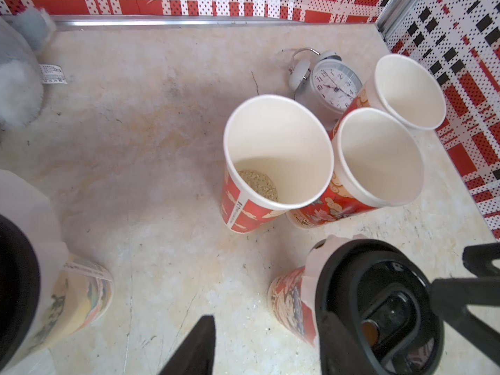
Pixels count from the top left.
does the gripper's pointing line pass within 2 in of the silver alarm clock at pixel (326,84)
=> no
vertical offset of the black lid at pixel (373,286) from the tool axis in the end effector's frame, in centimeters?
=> down by 2.7
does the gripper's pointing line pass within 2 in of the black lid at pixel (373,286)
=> no
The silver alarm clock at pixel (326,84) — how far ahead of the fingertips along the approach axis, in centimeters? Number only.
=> 36.3
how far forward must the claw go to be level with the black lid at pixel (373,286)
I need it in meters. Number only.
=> 0.044
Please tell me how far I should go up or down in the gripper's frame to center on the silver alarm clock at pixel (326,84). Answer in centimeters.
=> up by 6.2
